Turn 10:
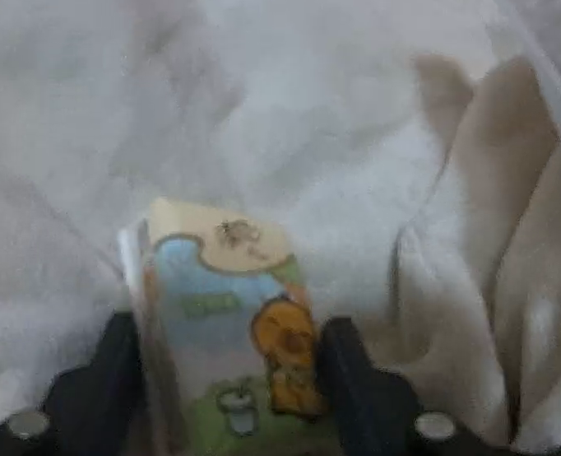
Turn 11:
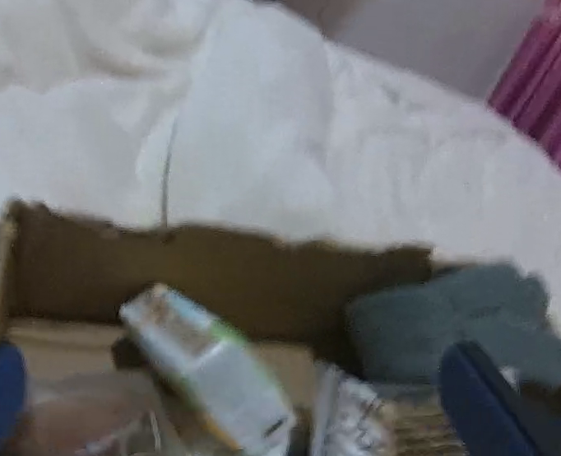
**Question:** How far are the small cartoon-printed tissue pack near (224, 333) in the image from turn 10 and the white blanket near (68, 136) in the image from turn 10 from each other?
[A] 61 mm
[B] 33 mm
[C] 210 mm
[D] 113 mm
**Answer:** [A]

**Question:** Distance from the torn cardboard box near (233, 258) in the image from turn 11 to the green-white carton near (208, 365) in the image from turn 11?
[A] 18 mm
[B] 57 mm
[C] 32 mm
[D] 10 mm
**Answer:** [B]

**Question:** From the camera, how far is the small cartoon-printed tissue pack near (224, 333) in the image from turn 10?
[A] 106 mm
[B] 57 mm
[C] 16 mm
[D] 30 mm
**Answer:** [A]

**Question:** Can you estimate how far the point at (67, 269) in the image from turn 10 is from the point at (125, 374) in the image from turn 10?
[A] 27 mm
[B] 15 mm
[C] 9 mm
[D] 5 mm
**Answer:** [A]

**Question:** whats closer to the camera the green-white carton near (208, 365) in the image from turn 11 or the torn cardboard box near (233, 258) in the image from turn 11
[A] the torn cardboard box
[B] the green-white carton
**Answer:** [B]

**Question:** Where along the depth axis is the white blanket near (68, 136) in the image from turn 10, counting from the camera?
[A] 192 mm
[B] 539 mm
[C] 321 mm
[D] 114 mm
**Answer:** [D]

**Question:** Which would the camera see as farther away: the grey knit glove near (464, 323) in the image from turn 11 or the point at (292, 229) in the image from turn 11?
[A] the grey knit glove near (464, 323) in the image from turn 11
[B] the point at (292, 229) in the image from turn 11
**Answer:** [B]

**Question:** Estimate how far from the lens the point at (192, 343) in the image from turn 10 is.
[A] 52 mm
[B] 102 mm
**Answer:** [B]

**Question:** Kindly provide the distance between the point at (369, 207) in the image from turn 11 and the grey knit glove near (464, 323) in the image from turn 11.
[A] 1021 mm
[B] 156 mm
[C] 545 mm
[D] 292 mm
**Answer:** [D]

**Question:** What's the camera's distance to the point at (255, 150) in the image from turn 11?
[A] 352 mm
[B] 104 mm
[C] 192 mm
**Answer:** [A]

